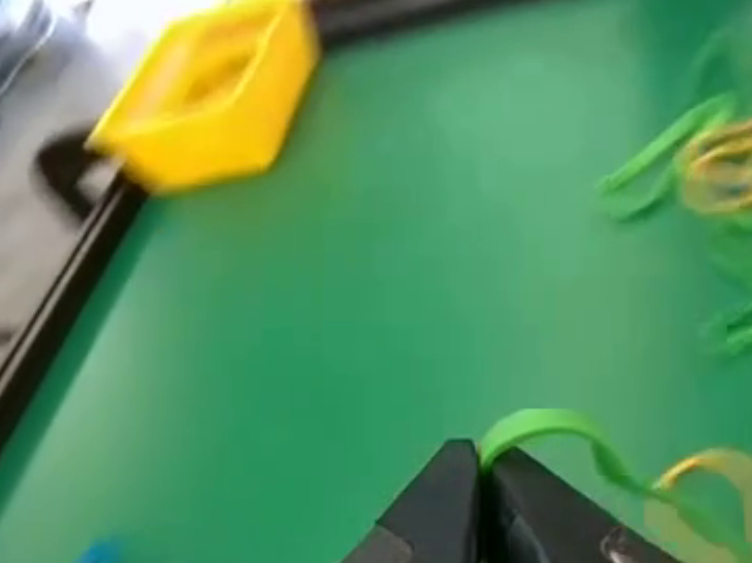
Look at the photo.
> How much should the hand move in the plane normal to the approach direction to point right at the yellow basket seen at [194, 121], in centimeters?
left by 14.3 cm; up by 5.0 cm
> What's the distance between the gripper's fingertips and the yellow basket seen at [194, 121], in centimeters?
35.9 cm
